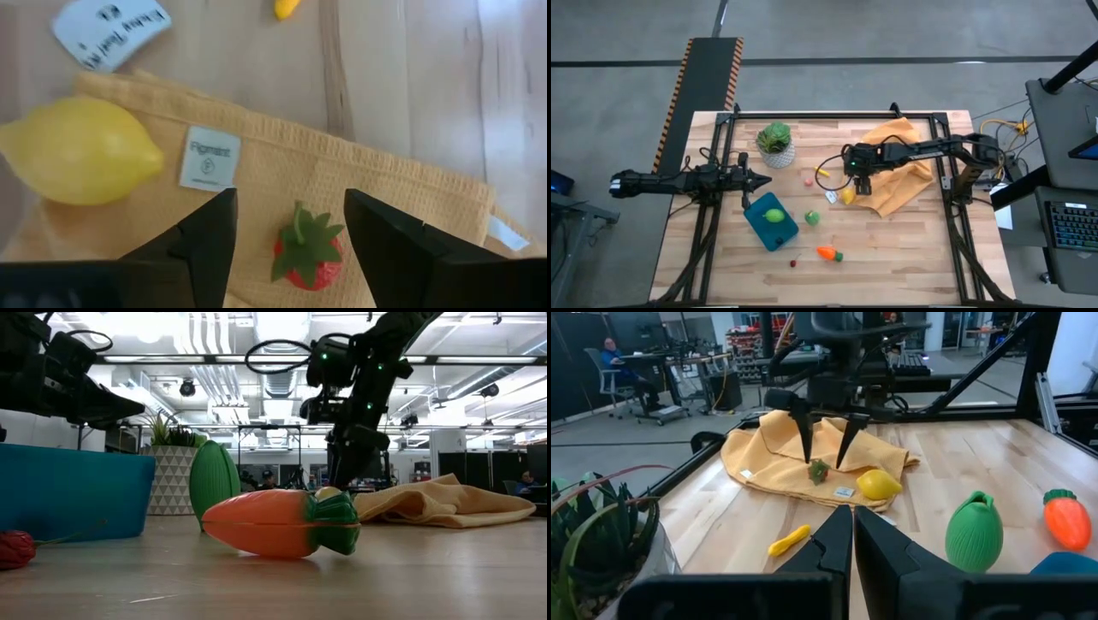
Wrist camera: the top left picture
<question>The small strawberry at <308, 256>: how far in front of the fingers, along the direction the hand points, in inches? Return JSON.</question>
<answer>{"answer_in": 0.5}</answer>
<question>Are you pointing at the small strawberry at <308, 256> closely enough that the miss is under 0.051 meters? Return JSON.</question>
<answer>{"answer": true}</answer>
